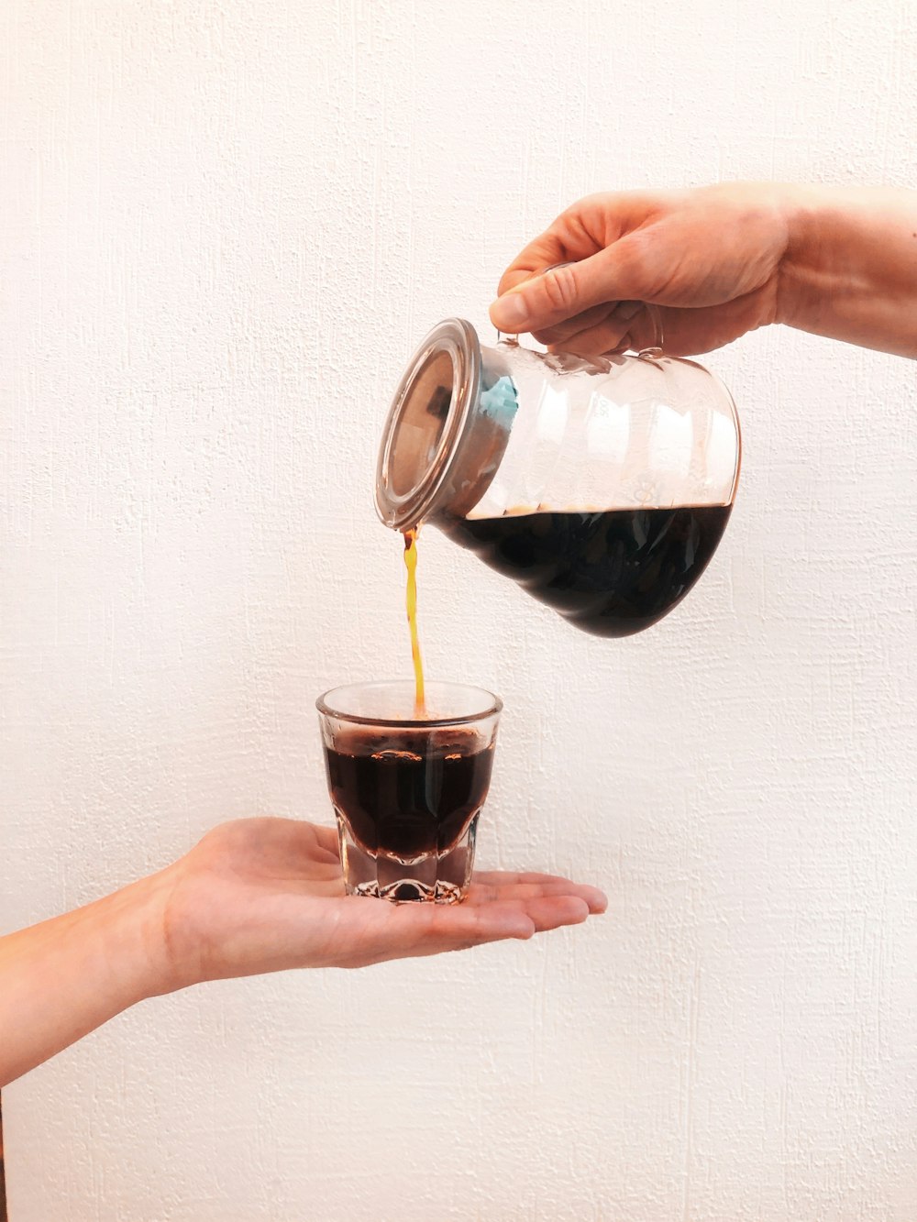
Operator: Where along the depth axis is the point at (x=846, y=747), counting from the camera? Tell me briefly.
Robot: It's 724mm away.
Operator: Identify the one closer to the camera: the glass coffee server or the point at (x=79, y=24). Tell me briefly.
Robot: That's the glass coffee server.
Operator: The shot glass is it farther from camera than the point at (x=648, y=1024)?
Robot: no
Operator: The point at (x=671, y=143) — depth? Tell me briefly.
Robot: That's 693mm.
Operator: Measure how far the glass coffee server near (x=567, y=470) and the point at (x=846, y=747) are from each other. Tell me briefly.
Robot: ~253mm
